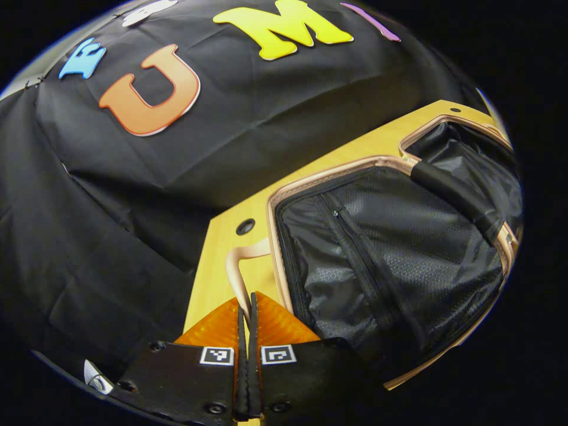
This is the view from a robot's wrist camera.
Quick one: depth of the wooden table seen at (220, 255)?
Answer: 36.2 cm
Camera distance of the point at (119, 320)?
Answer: 29.0 cm
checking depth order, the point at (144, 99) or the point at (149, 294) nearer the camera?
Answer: the point at (144, 99)
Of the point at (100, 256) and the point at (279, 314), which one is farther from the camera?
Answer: the point at (100, 256)
